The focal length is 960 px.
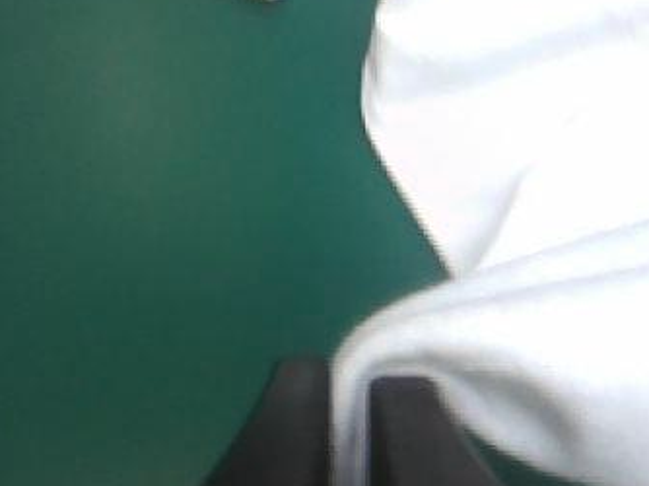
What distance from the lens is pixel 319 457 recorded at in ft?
0.311

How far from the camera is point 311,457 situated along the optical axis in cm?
9.3

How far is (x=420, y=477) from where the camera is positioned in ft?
0.292

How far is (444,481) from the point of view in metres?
0.088

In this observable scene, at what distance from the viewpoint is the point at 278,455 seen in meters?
0.093
